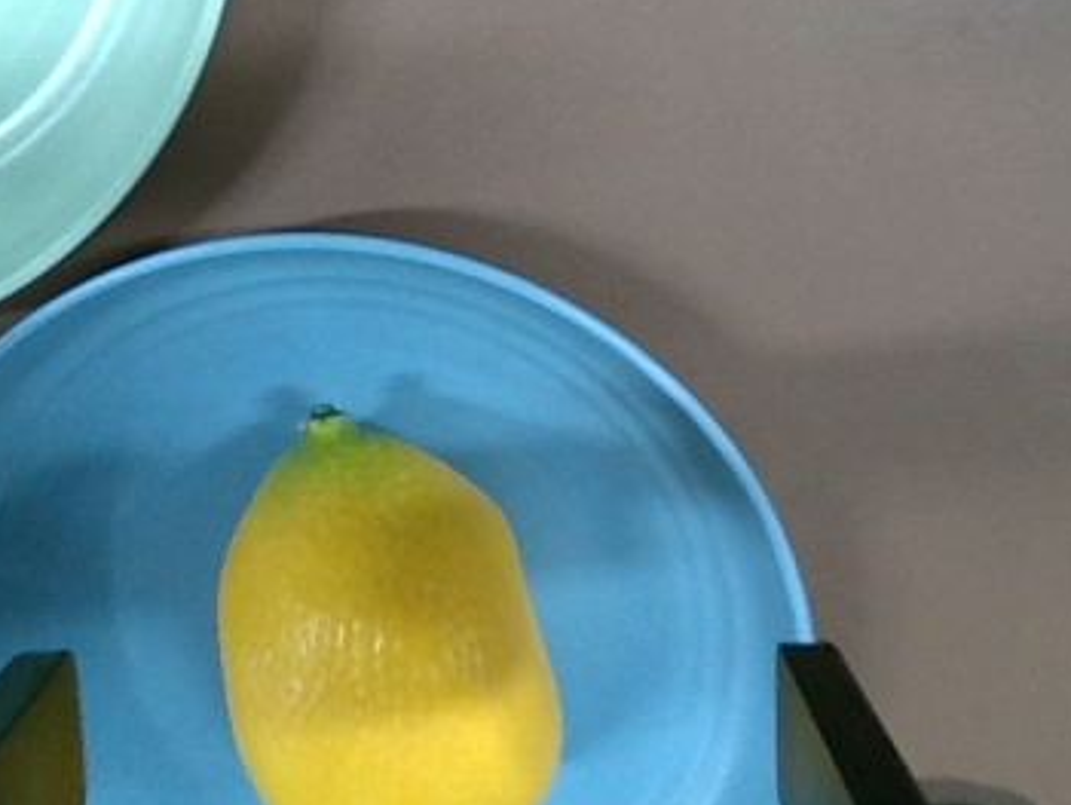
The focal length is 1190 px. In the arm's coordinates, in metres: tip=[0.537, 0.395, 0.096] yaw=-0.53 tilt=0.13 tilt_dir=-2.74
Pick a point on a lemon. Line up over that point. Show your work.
Lemon: pixel (390, 684)
Where the gripper would land: (472, 483)
Error right in the image ≈ -0.012 m
Error up in the image ≈ -0.023 m
Image right, in the arm's axes = (cos(yaw), sin(yaw)) = (cos(-0.53), sin(-0.53)) = (0.863, -0.506)
Image up, in the arm's axes = (-sin(yaw), cos(yaw)) = (0.506, 0.863)
Move = error right × image right + error up × image up = -0.012 × (0.863, -0.506) + (-0.023) × (0.506, 0.863) = (-0.022, -0.014) m
Goal = tip + move = (0.537, 0.395) + (-0.022, -0.014) = (0.515, 0.381) m
Length of the move = √((-0.022)² + (-0.014)²) = 0.026 m
Lined up before moving (within 0.02 m)? 0.026 ≥ 0.02, so no
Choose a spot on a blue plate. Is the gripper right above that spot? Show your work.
Blue plate: pixel (68, 494)
Where the gripper would land: (472, 483)
Error right in the image ≈ -0.090 m
Error up in the image ≈ -0.015 m
Image right, in the arm's axes = (cos(yaw), sin(yaw)) = (cos(-0.53), sin(-0.53)) = (0.863, -0.506)
Image up, in the arm's axes = (-sin(yaw), cos(yaw)) = (0.506, 0.863)
Move = error right × image right + error up × image up = -0.090 × (0.863, -0.506) + (-0.015) × (0.506, 0.863) = (-0.085, 0.033) m
Goal = tip + move = (0.537, 0.395) + (-0.085, 0.033) = (0.452, 0.428) m
Length of the move = √((-0.085)² + 0.033²) = 0.091 m
Lined up (within 0.02 m)? 0.091 ≥ 0.02, so no
